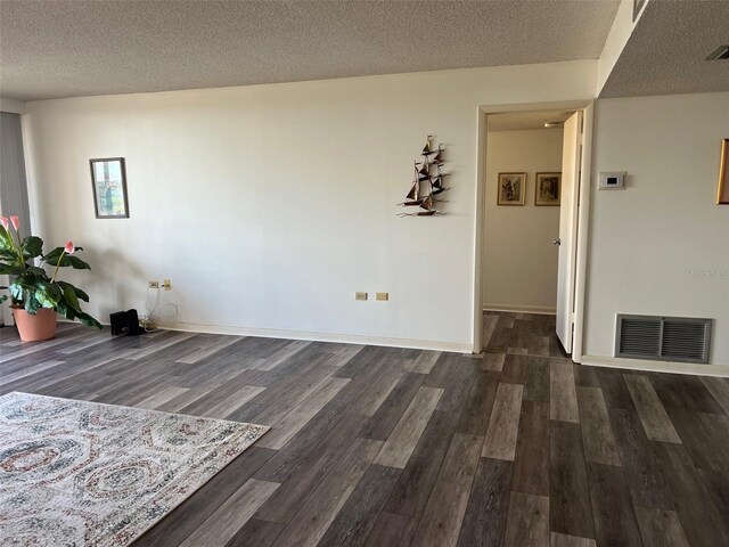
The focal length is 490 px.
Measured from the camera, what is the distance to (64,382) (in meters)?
3.84

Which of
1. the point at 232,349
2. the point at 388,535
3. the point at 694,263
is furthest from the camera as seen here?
the point at 232,349

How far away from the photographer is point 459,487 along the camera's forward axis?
2.35 m

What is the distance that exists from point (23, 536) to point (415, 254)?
3.40 m

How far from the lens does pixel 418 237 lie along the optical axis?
4539 millimetres

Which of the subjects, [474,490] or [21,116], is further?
[21,116]

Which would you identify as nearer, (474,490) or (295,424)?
(474,490)

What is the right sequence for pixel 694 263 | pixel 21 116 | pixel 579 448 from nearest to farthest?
1. pixel 579 448
2. pixel 694 263
3. pixel 21 116

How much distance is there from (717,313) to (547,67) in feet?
7.79

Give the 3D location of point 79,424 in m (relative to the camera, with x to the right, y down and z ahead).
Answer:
(-1.77, 0.93, 3.06)

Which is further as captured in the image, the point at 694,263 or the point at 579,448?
the point at 694,263

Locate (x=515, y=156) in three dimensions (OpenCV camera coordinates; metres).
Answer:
(1.90, -1.47, 6.20)

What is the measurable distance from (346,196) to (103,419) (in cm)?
272

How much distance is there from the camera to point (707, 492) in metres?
2.29

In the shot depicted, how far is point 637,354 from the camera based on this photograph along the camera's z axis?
13.3 ft

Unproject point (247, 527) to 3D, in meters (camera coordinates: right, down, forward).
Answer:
(-0.49, 1.06, 2.07)

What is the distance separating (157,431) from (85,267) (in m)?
3.18

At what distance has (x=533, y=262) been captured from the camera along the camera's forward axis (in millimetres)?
6270

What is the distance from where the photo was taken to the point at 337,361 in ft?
14.0

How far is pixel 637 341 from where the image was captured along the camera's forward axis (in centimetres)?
405

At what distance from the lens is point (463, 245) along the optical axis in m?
4.43

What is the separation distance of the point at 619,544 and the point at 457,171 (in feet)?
10.3

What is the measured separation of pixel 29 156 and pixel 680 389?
6844 millimetres
